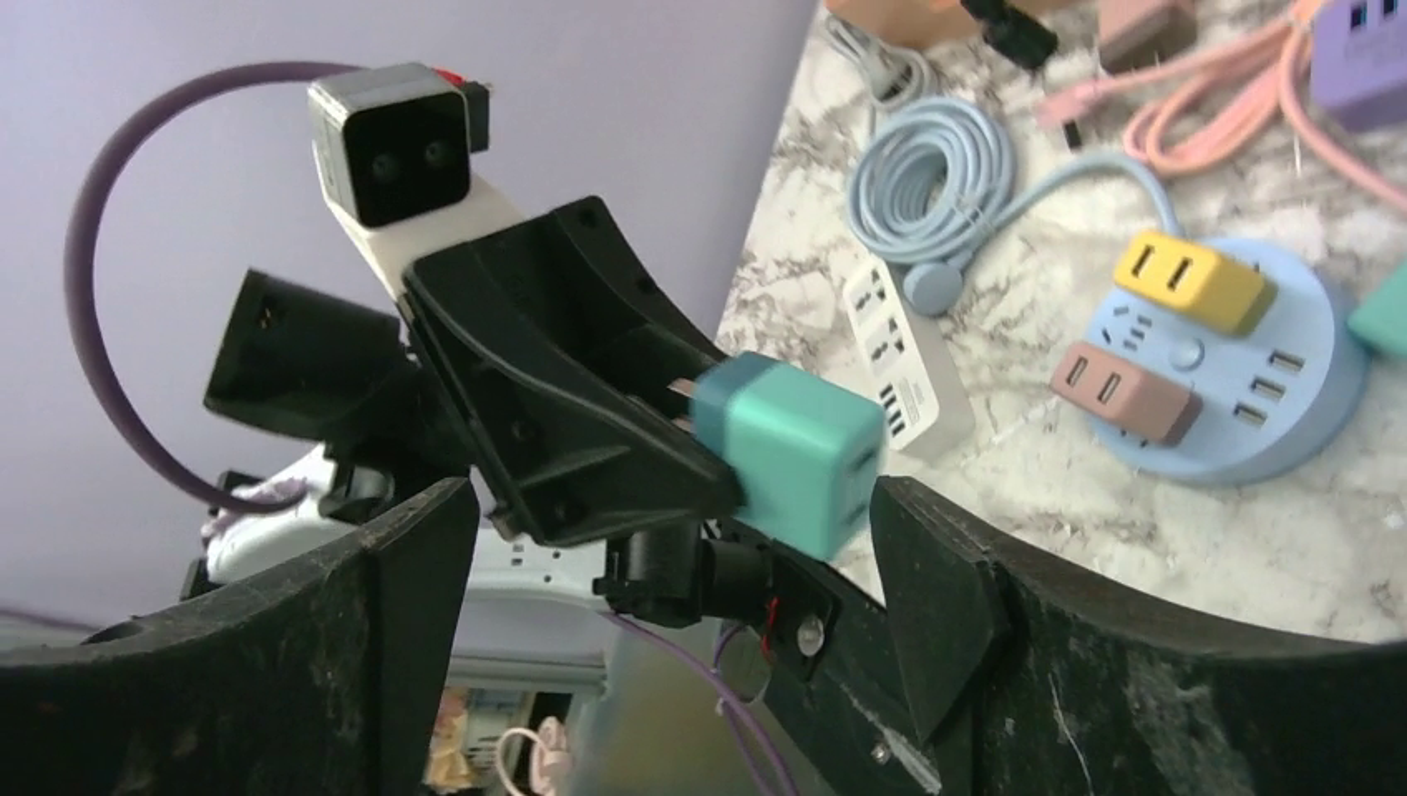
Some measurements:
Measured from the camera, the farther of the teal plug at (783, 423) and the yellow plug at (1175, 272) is the yellow plug.
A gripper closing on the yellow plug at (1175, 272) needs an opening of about 26 mm.
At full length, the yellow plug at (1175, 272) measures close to 58 mm.
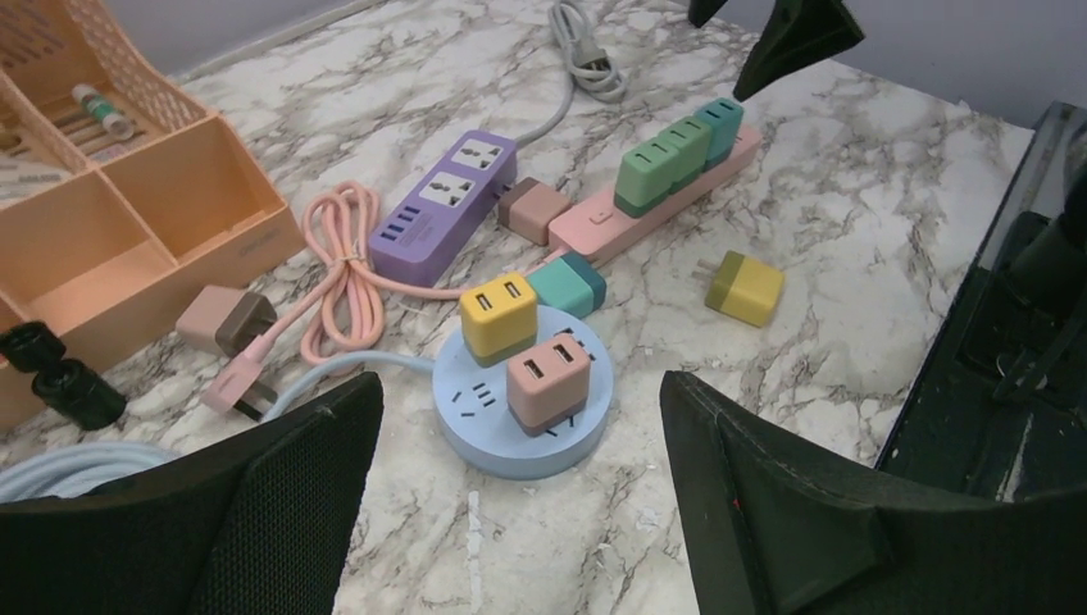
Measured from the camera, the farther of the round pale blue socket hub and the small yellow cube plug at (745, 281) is the small yellow cube plug.
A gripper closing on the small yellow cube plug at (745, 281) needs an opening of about 45 mm.
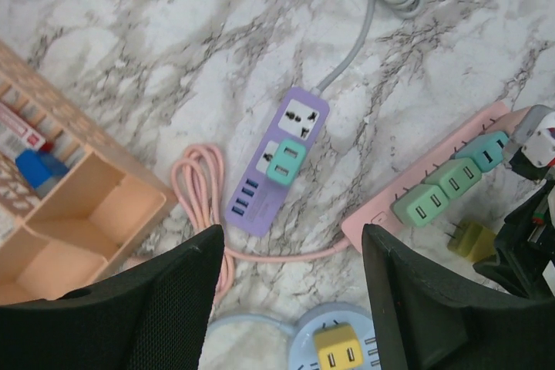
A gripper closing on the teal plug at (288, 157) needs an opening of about 26 mm.
